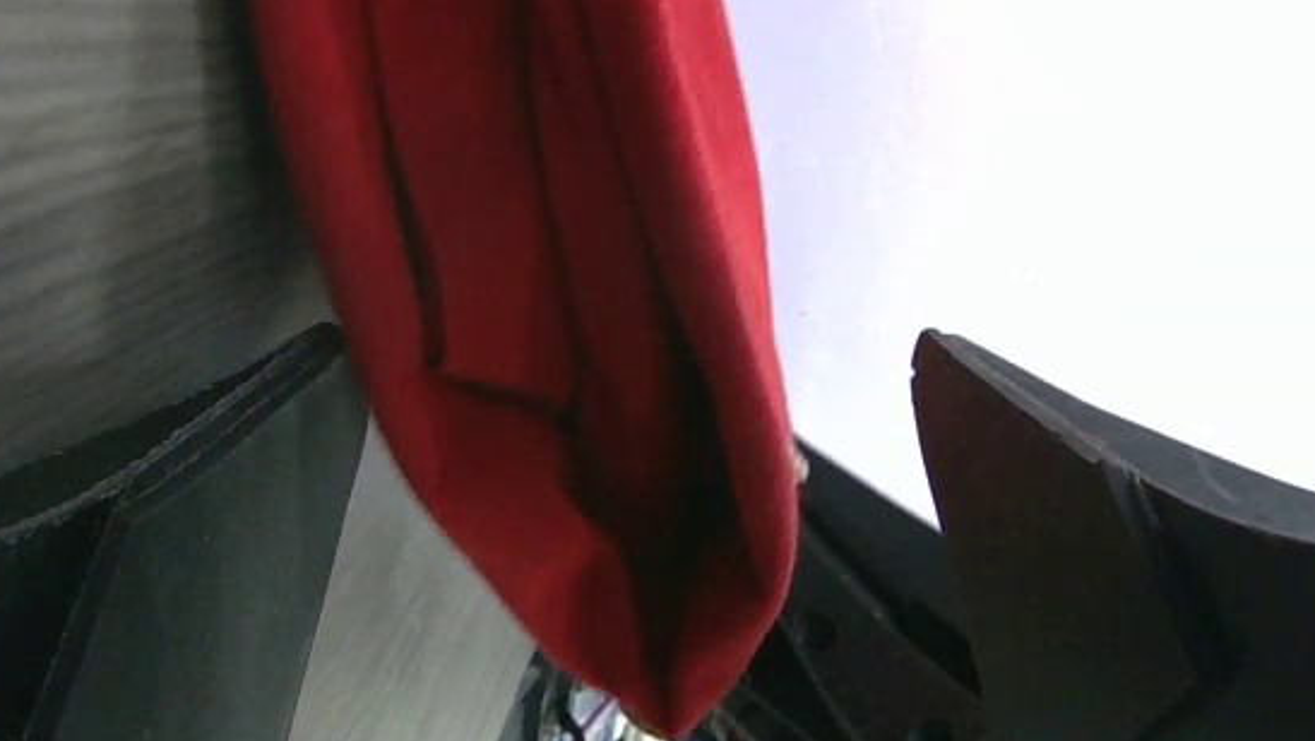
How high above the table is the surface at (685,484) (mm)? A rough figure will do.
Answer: 68 millimeters
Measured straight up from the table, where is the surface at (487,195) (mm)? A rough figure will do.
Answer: 34 millimeters
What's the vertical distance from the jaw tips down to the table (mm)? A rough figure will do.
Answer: 58 millimeters
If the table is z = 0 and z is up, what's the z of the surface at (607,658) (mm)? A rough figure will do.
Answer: 60 millimeters
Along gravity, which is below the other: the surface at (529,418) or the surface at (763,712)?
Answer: The surface at (529,418)
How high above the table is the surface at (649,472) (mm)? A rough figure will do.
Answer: 62 millimeters
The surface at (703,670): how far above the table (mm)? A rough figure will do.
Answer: 75 millimeters
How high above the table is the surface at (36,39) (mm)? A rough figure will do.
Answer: 0 millimeters
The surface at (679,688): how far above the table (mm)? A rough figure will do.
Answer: 72 millimeters
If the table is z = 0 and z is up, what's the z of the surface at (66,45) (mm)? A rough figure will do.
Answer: 0 millimeters
